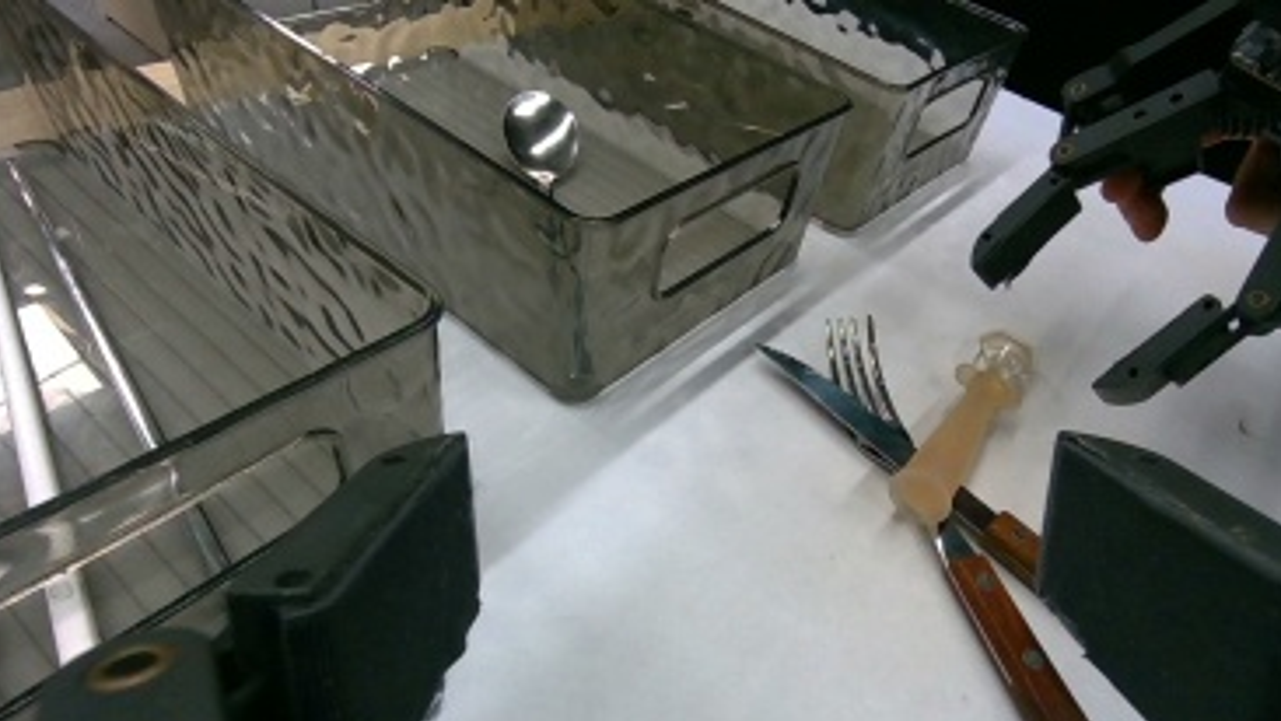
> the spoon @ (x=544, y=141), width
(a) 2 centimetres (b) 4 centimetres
b
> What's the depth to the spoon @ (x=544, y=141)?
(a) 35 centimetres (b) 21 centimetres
a
